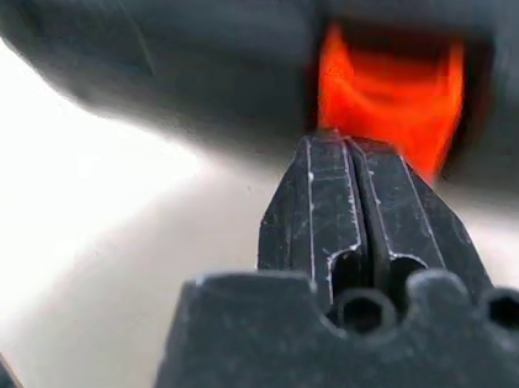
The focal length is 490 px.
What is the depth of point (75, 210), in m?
0.148
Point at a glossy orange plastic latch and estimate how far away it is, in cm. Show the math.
Position in the image: (401, 101)
Edges: (319, 93), (459, 115)
Span in pixels = √((459 − 319)² + (115 − 93)²) = 142 px
Real span ≈ 2.6 cm
Depth = focal length × real span ÷ span in pixels = 490 × 2.6 ÷ 142 = 9.0 cm
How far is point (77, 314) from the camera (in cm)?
13.2
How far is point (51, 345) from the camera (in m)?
0.128
